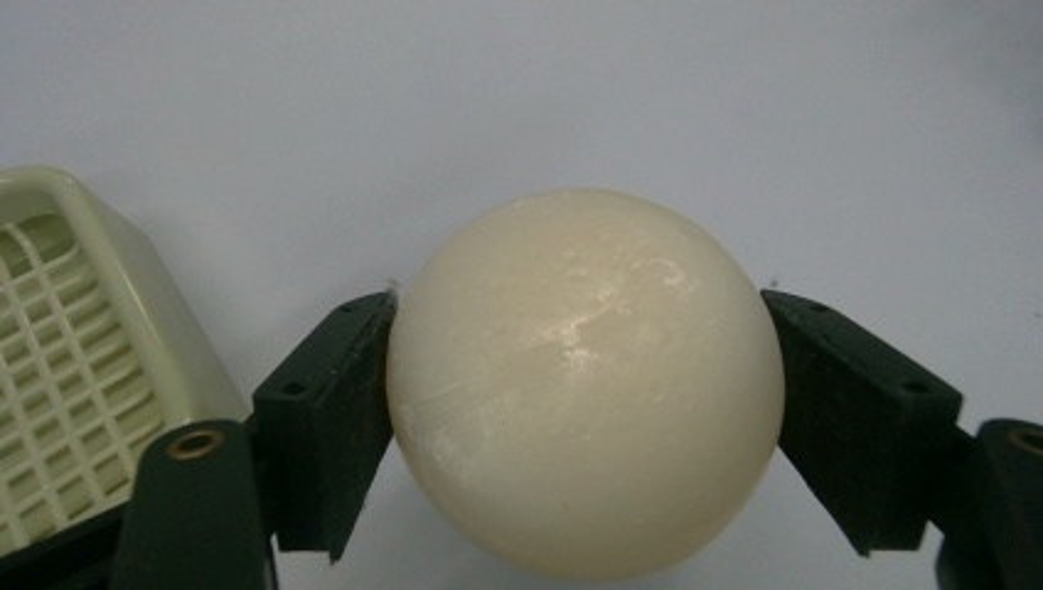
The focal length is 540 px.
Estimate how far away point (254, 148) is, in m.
0.210
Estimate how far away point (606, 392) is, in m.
0.072
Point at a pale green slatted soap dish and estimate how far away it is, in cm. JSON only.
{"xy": [114, 374], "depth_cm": 14.8}
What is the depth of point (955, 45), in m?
0.244
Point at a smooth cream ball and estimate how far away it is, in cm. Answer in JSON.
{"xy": [584, 362], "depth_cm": 7.4}
